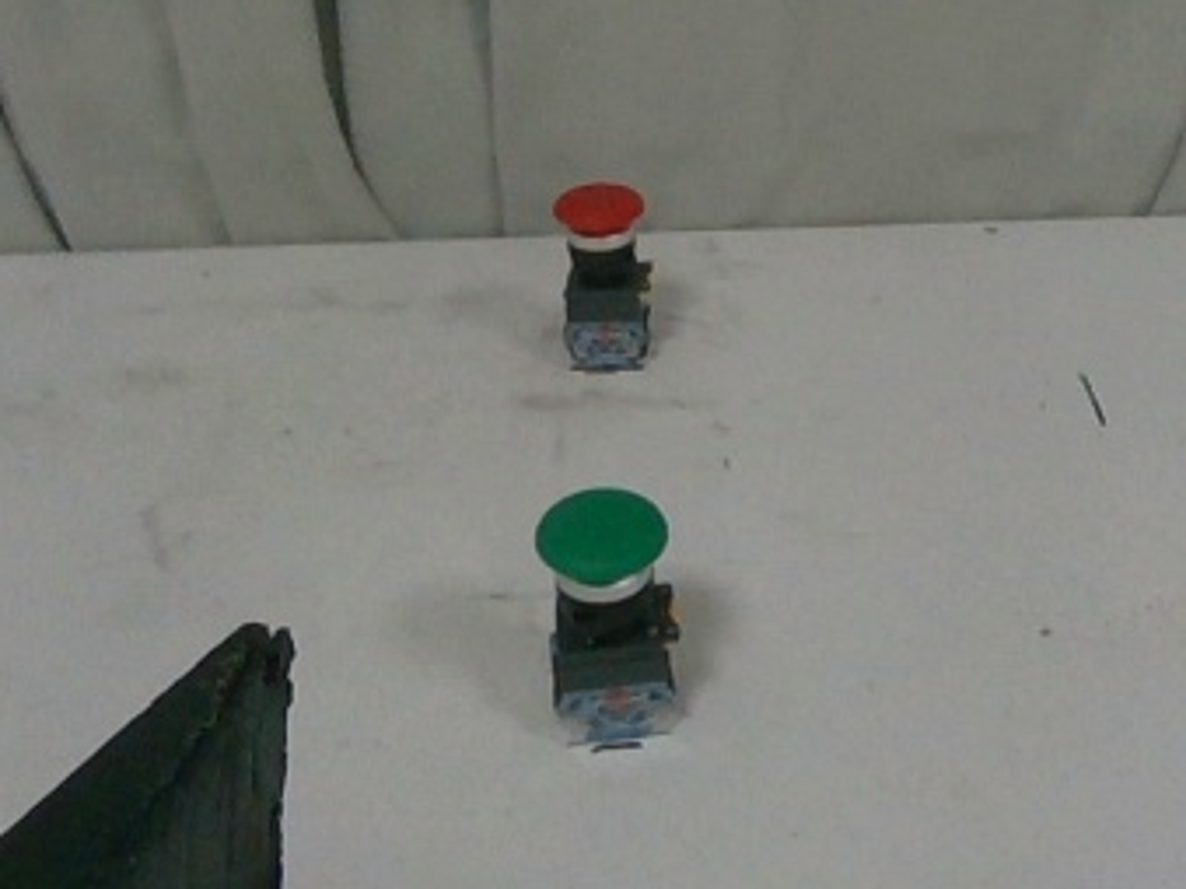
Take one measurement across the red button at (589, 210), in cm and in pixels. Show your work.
Actual size ≈ 3.7 cm
Opposite edges: (554, 210), (641, 210)
Size in the image = 641 - 554 = 87 px
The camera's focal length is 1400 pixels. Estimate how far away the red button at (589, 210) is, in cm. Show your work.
Distance from the camera = focal length · actual size / size in the image = 1400 · 3.7 / 87 = 59.5 cm
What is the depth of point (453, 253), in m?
0.700
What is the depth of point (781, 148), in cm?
68.3
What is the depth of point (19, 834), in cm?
7.6
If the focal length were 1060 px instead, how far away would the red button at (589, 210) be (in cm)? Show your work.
Distance from the camera = focal length · actual size / size in the image = 1060 · 3.7 / 87 = 45.1 cm
